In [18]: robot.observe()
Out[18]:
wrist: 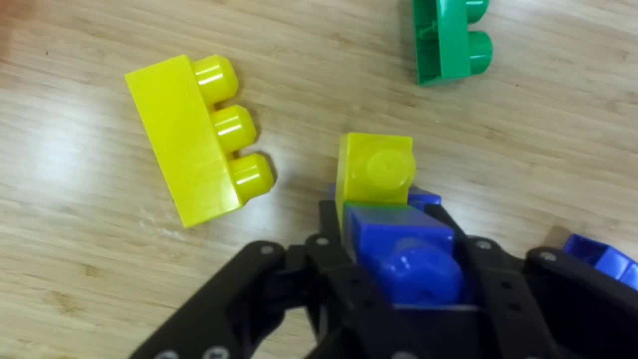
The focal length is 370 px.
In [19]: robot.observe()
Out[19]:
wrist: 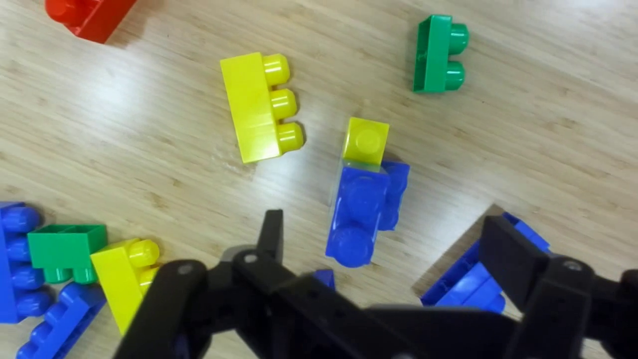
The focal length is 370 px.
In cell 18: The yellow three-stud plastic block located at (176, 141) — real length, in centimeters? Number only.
9

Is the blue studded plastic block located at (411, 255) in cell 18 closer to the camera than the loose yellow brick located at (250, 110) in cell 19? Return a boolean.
True

